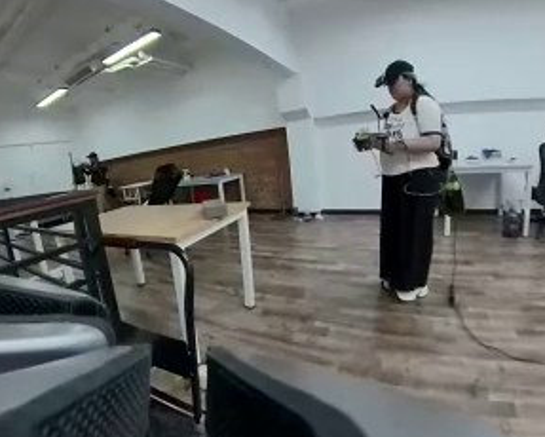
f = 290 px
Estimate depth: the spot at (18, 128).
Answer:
Roughly 14.7 ft.
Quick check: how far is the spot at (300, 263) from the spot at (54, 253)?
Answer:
Approximately 7.3 ft.
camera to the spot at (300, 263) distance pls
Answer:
Roughly 9.3 ft.
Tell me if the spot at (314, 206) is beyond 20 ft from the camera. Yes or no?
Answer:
No.
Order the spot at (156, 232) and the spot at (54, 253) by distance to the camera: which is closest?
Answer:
Looks like the spot at (54, 253).
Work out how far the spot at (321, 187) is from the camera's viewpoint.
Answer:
About 15.1 ft from the camera.
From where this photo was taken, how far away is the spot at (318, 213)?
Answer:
Maybe 15.1 ft.
